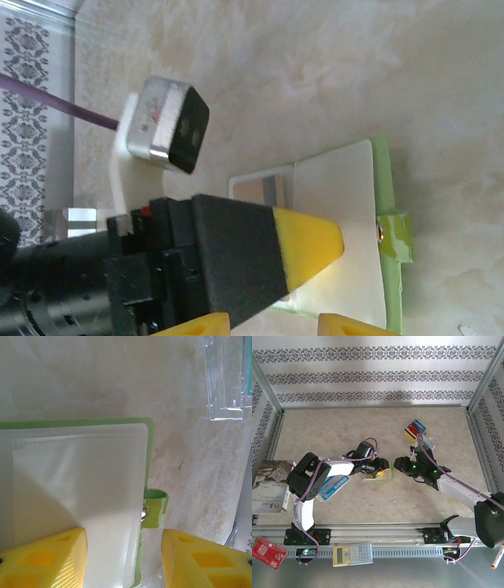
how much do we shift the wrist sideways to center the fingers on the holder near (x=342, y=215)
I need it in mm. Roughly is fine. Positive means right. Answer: +38
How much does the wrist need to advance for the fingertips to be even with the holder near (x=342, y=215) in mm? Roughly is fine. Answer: 99
